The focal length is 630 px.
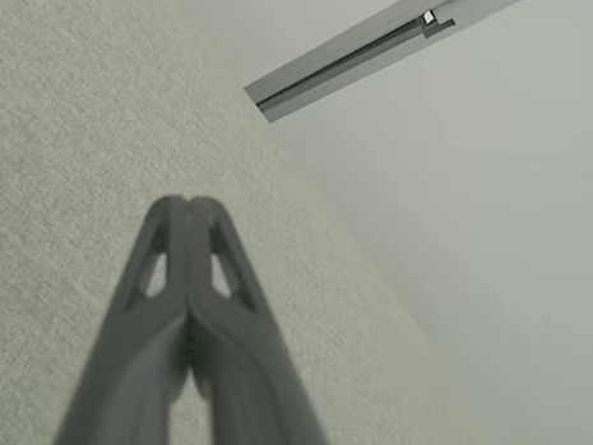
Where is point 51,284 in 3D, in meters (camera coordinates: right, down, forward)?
(-0.087, 0.022, 0.216)

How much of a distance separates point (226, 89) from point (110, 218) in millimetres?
199

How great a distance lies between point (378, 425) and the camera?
41.2 centimetres

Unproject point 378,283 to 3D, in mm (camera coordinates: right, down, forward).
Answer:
(66, 50, 545)

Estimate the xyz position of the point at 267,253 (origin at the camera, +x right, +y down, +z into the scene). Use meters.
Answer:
(-0.018, 0.017, 0.368)

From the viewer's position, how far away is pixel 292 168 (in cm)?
47.7

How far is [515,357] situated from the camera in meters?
1.071

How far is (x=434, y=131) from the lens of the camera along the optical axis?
82.9 cm

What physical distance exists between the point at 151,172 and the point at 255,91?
0.531 metres

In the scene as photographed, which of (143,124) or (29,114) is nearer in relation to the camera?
(29,114)

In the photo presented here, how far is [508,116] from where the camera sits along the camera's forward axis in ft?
2.656

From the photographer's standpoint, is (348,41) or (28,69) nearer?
(28,69)

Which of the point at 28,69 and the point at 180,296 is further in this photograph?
the point at 28,69

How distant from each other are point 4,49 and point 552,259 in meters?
0.862

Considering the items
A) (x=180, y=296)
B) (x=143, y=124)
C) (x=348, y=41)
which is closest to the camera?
(x=180, y=296)

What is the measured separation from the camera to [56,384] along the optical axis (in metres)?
0.204

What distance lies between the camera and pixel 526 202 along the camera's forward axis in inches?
34.96

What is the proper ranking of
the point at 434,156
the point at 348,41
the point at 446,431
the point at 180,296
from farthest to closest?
the point at 434,156, the point at 348,41, the point at 446,431, the point at 180,296

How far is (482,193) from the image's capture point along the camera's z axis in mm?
882

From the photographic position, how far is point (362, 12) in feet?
2.411

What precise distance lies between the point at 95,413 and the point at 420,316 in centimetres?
99.5

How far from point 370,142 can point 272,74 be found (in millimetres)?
160

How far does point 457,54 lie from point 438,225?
0.839 ft
